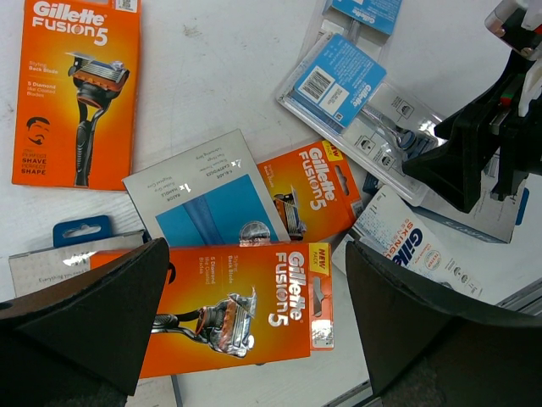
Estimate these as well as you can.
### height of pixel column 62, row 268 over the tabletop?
~1.4 inches

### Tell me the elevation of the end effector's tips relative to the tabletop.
~8.3 inches

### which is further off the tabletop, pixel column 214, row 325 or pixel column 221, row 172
pixel column 214, row 325

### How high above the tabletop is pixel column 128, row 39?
~0.9 inches

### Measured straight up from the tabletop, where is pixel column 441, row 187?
~3.7 inches

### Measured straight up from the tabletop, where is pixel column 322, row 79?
~1.7 inches

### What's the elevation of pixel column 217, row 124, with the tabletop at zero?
~0.0 inches

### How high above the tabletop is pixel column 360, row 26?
~0.6 inches

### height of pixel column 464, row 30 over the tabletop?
~0.0 inches

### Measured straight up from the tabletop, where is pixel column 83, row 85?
~0.9 inches

